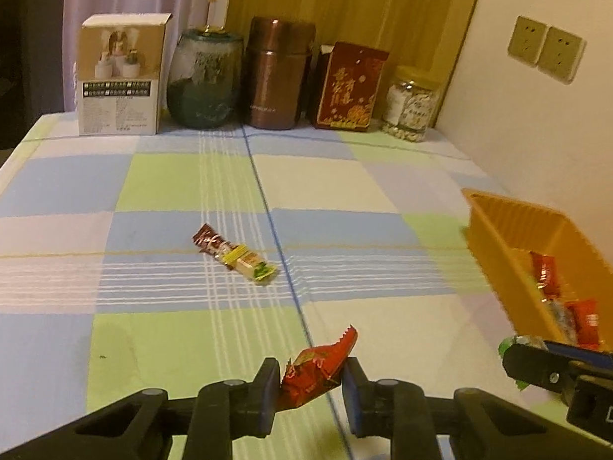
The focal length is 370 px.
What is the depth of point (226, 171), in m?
0.487
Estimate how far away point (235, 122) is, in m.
0.617
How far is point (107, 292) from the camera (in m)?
0.294
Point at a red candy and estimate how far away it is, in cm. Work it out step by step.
Location: (317, 367)
Edges: (305, 348), (328, 391)
Size in pixels = sqrt((328 - 305)^2 + (391 - 348)^2) = 49 px
Actual size ≈ 2.1 cm
Depth = focal length * actual size / size in pixels = 370 * 2.1 / 49 = 15.9 cm
